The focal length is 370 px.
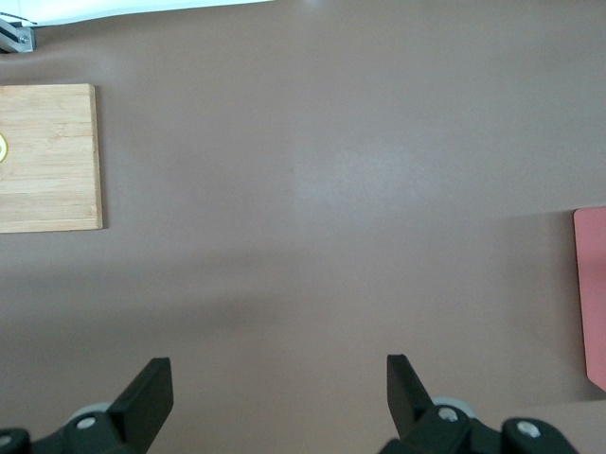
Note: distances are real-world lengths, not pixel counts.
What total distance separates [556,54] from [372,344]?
0.578 m

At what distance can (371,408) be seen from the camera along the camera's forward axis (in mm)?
630

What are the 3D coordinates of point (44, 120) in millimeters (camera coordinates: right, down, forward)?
(-425, -176, 592)

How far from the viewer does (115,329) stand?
621 mm

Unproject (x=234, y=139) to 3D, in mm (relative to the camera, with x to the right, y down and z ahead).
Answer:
(-119, -149, 612)

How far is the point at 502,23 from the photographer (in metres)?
0.605

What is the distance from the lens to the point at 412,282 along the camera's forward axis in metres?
0.622

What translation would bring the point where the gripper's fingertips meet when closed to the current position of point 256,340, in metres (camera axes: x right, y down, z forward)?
(-0.073, 0.132, 0.461)

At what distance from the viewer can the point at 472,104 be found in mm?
611

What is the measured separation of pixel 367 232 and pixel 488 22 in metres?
0.404

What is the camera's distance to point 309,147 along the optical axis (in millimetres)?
613

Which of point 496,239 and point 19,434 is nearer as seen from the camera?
point 19,434

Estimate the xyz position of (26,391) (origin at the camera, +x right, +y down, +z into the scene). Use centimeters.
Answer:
(-47.8, 28.0, 62.4)

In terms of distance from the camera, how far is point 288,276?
621 millimetres

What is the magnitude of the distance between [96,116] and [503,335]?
0.785m

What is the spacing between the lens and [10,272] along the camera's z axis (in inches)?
24.23

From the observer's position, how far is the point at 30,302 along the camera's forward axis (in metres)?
0.618

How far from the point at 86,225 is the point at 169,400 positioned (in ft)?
1.748

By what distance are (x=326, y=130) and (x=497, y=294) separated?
0.404 m

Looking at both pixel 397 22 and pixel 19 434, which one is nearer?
pixel 19 434

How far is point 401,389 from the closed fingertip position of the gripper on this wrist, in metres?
0.057

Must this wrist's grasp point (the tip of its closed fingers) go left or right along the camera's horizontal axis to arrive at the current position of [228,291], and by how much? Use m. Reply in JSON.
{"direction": "left", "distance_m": 0.119}

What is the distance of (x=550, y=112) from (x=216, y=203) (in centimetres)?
58.3

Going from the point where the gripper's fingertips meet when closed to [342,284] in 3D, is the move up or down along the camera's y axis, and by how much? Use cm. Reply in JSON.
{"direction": "down", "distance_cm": 3.5}
